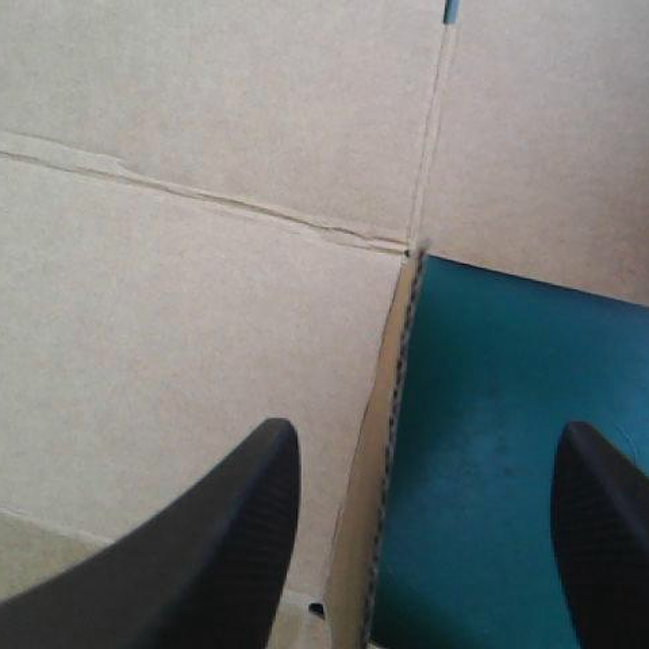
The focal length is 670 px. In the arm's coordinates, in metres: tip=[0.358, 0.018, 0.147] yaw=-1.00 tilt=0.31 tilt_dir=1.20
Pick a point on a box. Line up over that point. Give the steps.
Box: pixel (219, 175)
Spot straight below the gripper: (467, 379)
Gap right in the picture ≈ -0.074 m
Gap up in the picture ≈ 0.057 m
Picture right, in the arm's axes = (cos(yaw), sin(yaw)) = (cos(-1.00), sin(-1.00)) = (0.540, -0.841)
Picture up, in the arm's axes = (-sin(yaw), cos(yaw)) = (0.841, 0.540)
Move = gap right × picture right + gap up × picture up = -0.074 × (0.540, -0.841) + 0.057 × (0.841, 0.540) = (0.008, 0.093) m
Target = tip + move = (0.358, 0.018) + (0.008, 0.093) = (0.366, 0.111) m
Length of the move = √(0.008² + 0.093²) = 0.093 m
Lined up before moving (within 0.02 m)? 0.093 ≥ 0.02, so no
